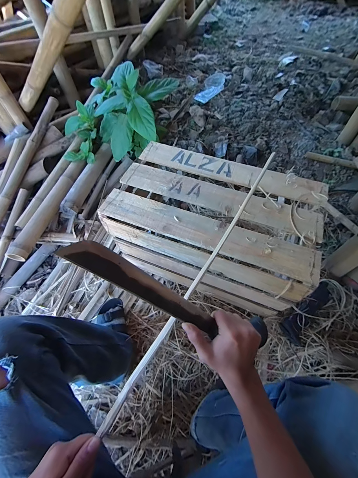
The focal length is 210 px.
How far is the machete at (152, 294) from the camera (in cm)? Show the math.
Opposite edges: (60, 247), (266, 342)
Physical size ≈ 37.5 cm
Size in pixels = √((266 - 60)² + (342 - 247)²) = 227 px
Depth = focal length × physical size / size in pixels = 210 × 37.5 / 227 = 34.7 cm
